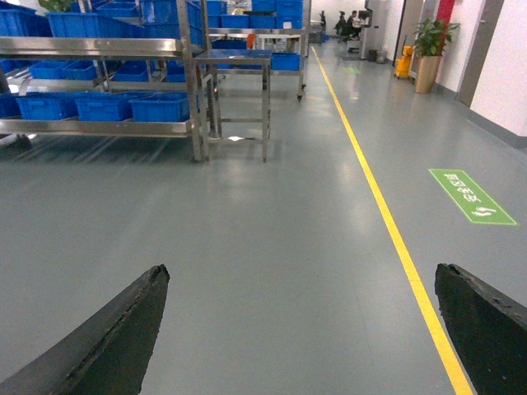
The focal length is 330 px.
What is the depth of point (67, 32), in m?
2.129
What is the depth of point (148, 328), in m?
0.088
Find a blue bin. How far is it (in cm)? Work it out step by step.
Pixel: (143, 107)
Opposite edges: (132, 107), (188, 107)
Apparent size = 188 − 132 = 56 px
True size ≈ 39.2 cm
Distance from the camera = focal length × true size / apparent size = 330 × 39.2 / 56 = 231.0 cm
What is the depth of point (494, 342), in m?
0.077
